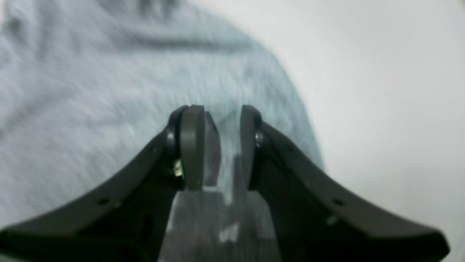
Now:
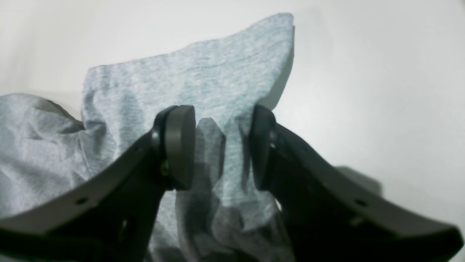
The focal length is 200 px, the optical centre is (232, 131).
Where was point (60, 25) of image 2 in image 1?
out of view
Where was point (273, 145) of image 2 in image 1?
on the gripper
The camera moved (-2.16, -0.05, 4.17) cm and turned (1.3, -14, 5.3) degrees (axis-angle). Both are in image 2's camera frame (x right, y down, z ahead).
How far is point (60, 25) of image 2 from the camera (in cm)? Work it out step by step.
In image 1: out of view, so can't triangulate
Depth by eye ≈ 18.2 cm
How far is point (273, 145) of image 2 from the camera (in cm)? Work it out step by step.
In image 1: it moves with the camera, so can't triangulate
Depth by eye ≈ 8.2 cm
